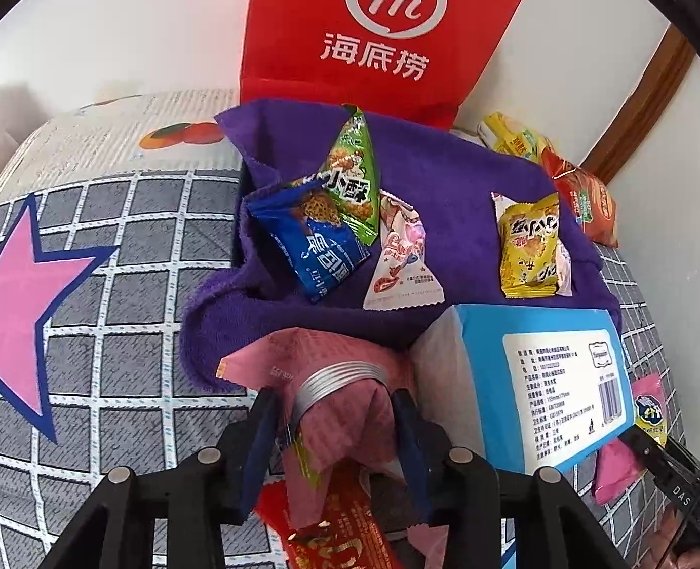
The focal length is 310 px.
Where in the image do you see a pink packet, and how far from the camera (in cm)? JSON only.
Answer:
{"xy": [339, 386], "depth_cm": 9.9}

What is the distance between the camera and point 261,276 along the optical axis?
0.409 feet

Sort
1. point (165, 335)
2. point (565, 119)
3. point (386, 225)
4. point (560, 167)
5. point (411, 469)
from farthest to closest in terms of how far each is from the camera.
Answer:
point (565, 119) → point (560, 167) → point (386, 225) → point (165, 335) → point (411, 469)

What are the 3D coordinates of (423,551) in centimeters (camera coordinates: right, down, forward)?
(3.6, 11.9, 9.9)

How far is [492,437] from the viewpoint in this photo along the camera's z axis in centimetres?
9.7

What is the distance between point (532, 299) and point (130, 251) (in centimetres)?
29.3

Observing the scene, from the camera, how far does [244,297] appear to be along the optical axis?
11.8 centimetres

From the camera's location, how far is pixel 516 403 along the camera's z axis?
0.105 meters

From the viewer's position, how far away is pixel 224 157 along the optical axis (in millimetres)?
221

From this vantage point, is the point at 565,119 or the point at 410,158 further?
the point at 565,119

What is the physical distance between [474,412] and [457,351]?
2.6 centimetres

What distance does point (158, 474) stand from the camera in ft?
0.203

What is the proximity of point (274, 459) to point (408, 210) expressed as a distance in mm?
161

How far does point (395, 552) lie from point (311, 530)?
0.050m

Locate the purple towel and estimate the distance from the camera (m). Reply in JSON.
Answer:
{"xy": [440, 188], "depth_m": 0.264}

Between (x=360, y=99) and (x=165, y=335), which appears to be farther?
(x=360, y=99)

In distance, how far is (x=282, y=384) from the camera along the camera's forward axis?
0.363ft

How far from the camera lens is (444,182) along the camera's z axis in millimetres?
271

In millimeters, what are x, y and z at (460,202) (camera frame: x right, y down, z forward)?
(100, -75, 263)
